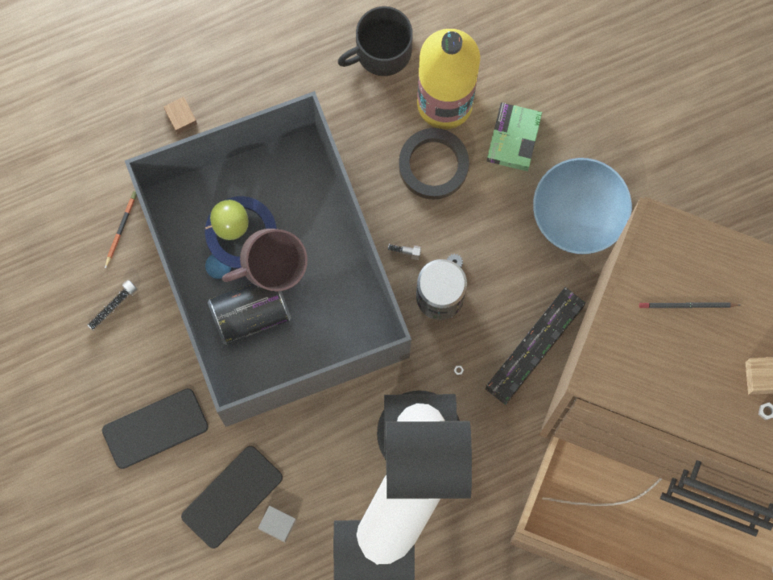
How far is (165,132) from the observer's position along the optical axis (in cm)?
323.9

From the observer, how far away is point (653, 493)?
10.236 feet

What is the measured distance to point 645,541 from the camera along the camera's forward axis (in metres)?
3.106

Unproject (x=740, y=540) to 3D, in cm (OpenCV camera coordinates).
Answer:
(53.1, 37.6, 310.7)

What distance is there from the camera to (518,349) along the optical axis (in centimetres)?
313.0

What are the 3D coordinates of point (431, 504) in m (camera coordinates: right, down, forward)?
(0.056, 0.270, 2.610)

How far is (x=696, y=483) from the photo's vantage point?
2.726 m

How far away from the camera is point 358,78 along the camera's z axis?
10.684 ft

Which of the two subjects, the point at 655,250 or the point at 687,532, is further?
the point at 687,532

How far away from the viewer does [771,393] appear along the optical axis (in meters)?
2.691

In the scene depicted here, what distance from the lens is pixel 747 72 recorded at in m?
3.261

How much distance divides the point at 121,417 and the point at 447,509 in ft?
1.687

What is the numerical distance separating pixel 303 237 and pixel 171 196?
0.216m

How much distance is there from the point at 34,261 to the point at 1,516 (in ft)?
1.296

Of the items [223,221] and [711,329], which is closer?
[711,329]

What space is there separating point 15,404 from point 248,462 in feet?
1.205
